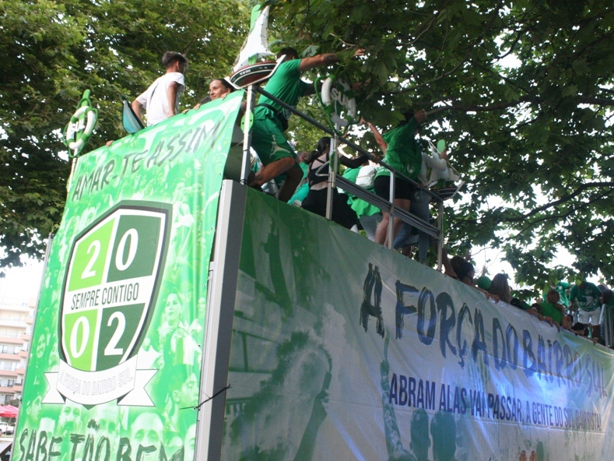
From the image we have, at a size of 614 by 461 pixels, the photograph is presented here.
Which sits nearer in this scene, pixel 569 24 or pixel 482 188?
pixel 569 24

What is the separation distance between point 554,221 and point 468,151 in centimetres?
252

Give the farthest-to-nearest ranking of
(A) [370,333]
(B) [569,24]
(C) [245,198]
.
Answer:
(B) [569,24] > (A) [370,333] > (C) [245,198]

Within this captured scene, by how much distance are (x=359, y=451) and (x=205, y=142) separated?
2161 millimetres

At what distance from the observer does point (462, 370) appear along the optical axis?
5.53 metres

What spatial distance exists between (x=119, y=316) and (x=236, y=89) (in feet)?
6.03

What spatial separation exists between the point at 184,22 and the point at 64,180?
12.5ft

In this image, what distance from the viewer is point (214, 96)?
17.6ft

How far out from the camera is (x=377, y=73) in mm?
5490

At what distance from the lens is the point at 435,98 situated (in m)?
7.62

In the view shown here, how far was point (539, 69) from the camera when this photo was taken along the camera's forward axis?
6453 millimetres

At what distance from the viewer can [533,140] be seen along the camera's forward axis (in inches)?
303

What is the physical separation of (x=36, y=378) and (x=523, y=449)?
4.28m

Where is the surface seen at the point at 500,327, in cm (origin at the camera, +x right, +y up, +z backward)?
(180, -90, -630)

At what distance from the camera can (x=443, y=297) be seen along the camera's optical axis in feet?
18.2

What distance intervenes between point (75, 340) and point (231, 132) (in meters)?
1.65

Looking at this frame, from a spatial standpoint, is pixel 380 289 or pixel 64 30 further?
pixel 64 30

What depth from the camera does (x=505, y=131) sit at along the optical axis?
8971mm

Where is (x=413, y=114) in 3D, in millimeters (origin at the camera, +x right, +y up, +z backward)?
(1046, 1134, -6681)

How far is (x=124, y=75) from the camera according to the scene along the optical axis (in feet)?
37.6

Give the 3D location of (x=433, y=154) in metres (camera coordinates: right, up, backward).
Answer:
(1.28, 0.77, -6.92)

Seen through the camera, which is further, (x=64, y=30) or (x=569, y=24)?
(x=64, y=30)

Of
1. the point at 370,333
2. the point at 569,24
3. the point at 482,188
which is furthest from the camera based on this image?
the point at 482,188
